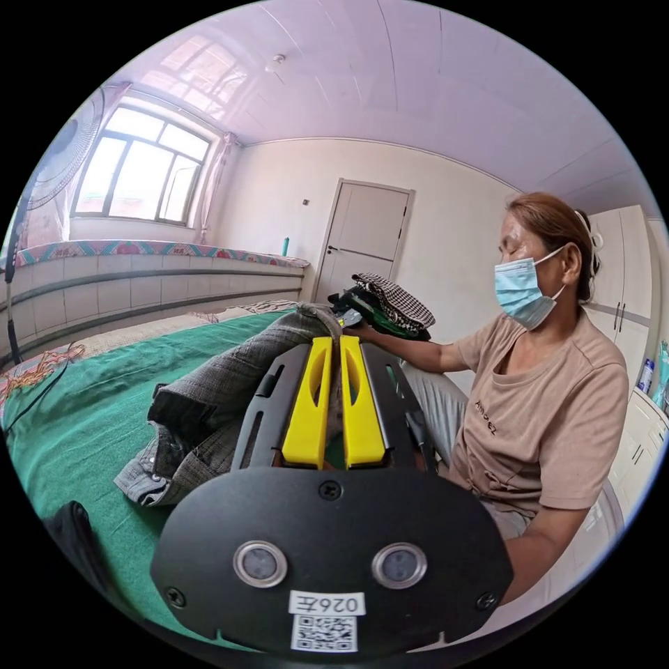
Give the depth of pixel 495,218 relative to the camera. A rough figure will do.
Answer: 259 cm
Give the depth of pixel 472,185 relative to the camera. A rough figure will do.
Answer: 256 cm
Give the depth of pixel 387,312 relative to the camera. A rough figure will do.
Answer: 136 cm
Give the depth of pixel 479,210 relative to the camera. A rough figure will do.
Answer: 265 cm
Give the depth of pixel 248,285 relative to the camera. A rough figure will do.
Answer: 248 cm
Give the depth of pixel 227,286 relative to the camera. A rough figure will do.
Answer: 213 cm
